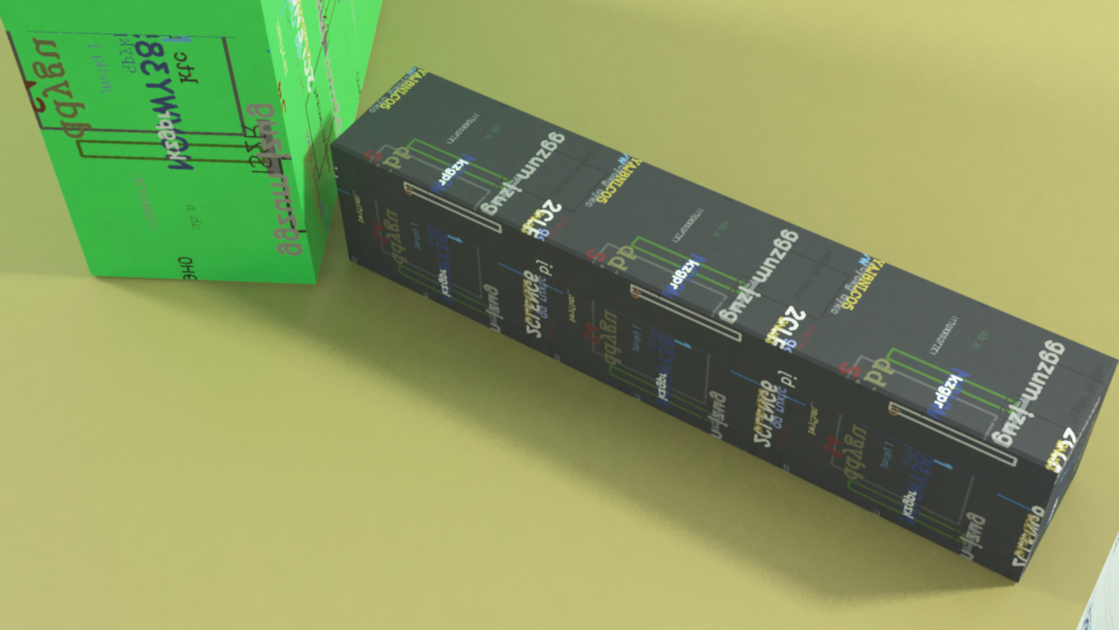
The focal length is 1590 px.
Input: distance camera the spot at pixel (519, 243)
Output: 389 millimetres.
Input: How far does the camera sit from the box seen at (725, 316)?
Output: 364 millimetres.
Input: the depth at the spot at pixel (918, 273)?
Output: 433 millimetres.
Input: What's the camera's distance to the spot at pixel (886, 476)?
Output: 368 millimetres.
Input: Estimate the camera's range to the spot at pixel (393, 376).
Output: 412 millimetres.
